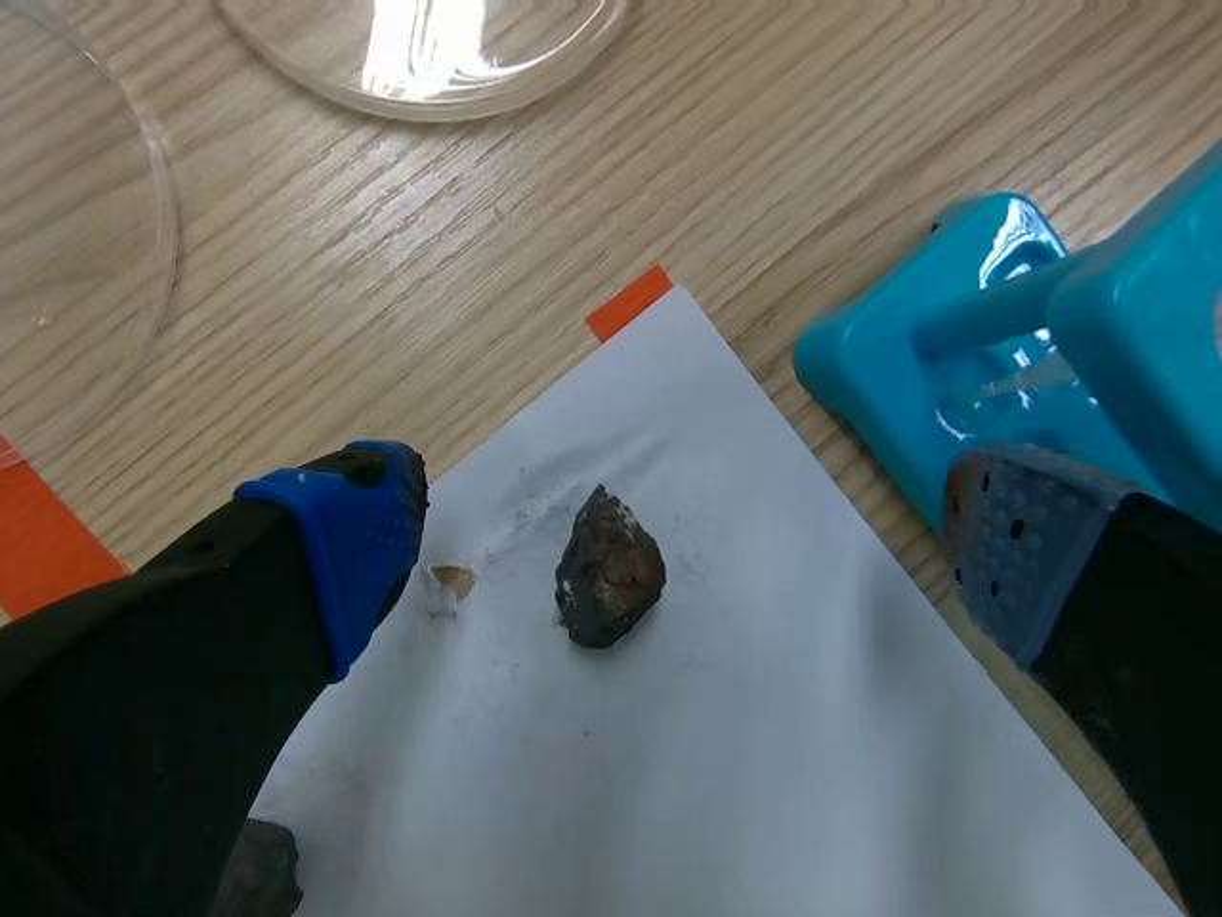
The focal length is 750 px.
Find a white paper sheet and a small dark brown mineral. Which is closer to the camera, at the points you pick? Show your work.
White paper sheet: at (791, 746), depth: about 15.4 cm
Small dark brown mineral: at (613, 572), depth: about 13.0 cm
Depths: 13.0 < 15.4
Closer: small dark brown mineral
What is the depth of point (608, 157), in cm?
15.2
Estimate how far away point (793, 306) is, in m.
0.157
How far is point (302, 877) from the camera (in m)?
0.139
